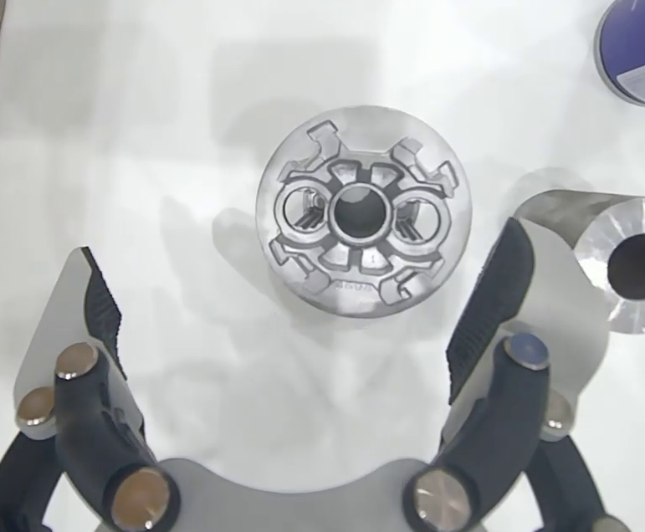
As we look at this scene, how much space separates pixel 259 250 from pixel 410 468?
12.0cm

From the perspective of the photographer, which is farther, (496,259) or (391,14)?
(391,14)

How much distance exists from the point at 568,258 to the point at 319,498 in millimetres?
69

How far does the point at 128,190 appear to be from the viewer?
175 mm

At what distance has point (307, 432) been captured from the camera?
0.193m

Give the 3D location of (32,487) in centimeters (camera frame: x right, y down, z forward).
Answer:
(-5.3, 4.1, 7.7)

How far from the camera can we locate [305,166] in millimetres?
106

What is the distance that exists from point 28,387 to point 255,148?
0.112 metres

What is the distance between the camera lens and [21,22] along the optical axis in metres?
0.161

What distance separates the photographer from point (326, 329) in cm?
18.0

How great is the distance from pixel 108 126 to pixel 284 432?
157 mm

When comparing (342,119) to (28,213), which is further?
(28,213)

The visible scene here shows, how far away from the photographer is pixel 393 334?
0.177 meters

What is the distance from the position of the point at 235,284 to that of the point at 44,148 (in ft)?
0.353

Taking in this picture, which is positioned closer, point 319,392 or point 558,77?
point 558,77

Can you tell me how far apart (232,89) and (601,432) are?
0.207 metres

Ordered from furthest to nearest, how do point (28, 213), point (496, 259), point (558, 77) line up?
point (28, 213) → point (558, 77) → point (496, 259)

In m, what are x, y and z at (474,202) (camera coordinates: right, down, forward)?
(0.059, -0.023, 0.159)

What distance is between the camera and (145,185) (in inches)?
6.83

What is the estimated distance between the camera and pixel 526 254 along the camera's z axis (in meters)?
0.091

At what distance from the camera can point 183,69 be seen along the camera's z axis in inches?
6.24

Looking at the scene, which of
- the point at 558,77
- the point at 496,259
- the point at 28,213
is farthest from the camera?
the point at 28,213

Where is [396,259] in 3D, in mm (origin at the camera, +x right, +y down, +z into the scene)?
(19, 0, 109)
